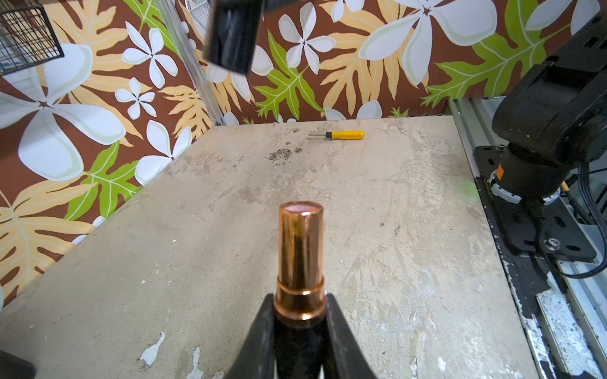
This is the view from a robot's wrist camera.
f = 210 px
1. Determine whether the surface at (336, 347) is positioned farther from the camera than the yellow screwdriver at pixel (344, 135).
No
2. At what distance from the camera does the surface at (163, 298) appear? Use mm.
304 millimeters
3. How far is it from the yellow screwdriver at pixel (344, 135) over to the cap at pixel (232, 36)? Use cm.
43.2 centimeters
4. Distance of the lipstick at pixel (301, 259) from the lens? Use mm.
69 millimeters
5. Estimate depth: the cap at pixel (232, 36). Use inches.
3.4 inches
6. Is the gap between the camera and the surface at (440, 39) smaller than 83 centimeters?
Yes
